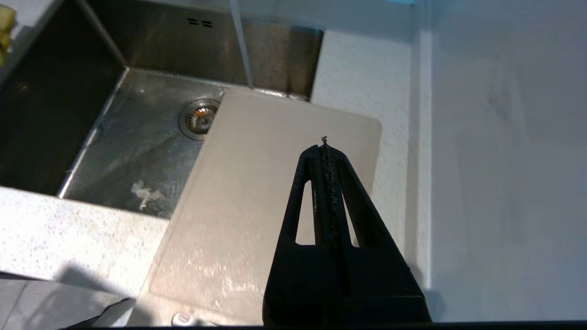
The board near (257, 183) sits 42.2 cm from the camera.
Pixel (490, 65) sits 29.6 cm from the camera.
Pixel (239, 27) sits 58.2 cm from the camera.
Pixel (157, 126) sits 69.8 cm from the camera.
